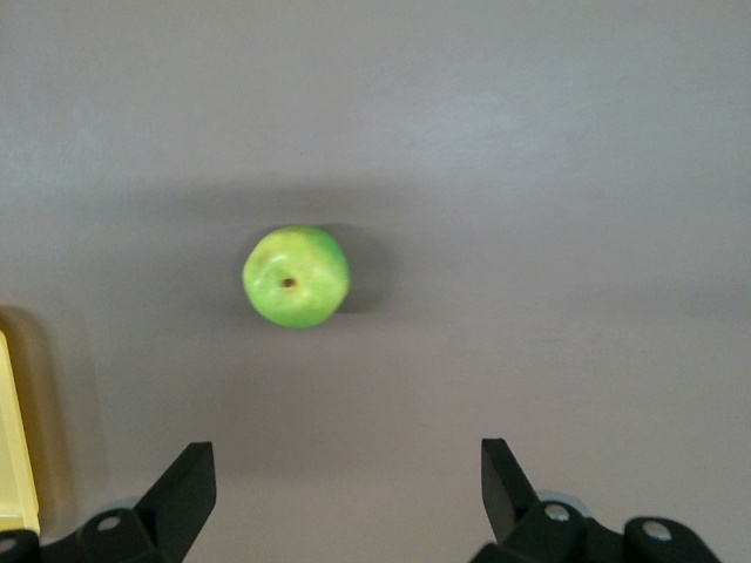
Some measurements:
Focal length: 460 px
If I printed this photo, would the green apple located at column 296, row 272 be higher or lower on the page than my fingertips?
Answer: higher
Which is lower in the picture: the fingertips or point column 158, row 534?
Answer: point column 158, row 534
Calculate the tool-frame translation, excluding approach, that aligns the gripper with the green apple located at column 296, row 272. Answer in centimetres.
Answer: left: 4.9 cm, then up: 4.7 cm
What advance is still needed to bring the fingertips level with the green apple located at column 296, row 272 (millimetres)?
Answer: 184 mm
